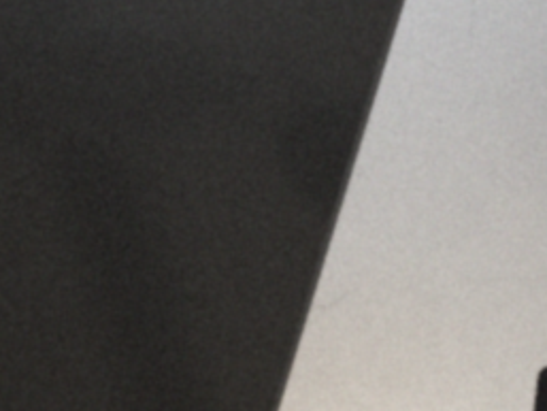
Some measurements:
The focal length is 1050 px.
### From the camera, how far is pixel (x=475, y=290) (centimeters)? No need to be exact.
22 cm.

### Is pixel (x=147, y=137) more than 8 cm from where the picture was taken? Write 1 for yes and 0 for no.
1

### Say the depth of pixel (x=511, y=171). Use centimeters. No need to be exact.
21 cm.

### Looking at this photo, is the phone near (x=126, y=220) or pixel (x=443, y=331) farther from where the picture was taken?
Pixel (x=443, y=331).

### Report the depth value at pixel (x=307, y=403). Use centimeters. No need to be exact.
22 cm.

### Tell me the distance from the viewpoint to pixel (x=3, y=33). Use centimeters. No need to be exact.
17 cm.

